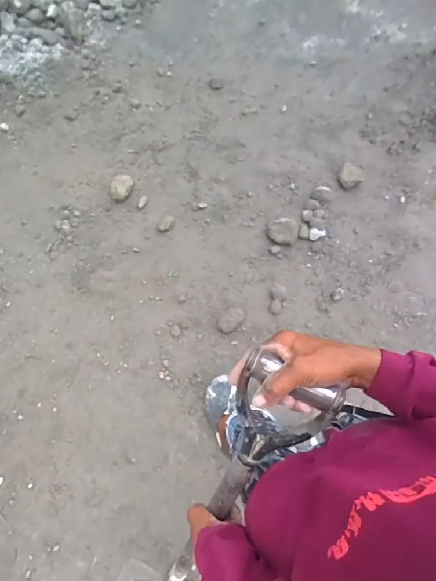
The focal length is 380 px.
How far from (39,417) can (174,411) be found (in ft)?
1.61

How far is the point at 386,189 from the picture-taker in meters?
1.72

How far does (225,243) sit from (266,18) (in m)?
1.39

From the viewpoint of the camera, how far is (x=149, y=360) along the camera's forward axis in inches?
55.51

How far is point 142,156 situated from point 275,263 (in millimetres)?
824

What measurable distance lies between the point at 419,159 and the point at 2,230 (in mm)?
1916

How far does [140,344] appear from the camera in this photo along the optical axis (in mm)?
1429

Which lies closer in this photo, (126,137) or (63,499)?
(63,499)

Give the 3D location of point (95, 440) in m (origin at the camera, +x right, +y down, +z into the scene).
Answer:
(-0.431, 0.530, 1.305)

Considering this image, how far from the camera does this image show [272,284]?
151.0 cm

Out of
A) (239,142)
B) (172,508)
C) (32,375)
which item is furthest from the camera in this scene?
(239,142)

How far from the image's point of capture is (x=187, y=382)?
4.505 feet

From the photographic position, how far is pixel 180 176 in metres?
1.74

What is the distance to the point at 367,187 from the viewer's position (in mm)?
1696

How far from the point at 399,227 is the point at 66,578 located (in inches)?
72.18

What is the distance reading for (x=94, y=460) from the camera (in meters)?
1.28

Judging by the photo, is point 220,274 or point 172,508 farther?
point 220,274

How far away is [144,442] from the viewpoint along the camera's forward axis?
130.5cm

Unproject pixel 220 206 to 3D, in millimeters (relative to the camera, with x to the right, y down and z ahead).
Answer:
(13, -360, 1668)

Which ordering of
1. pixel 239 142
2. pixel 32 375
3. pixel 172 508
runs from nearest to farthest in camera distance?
pixel 172 508 → pixel 32 375 → pixel 239 142

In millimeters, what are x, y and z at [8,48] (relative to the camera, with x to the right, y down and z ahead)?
(-1009, -1162, 1953)

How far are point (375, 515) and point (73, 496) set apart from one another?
4.367ft
